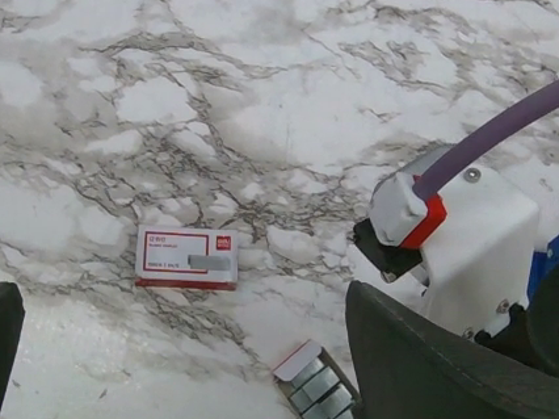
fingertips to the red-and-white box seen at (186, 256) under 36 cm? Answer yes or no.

Yes

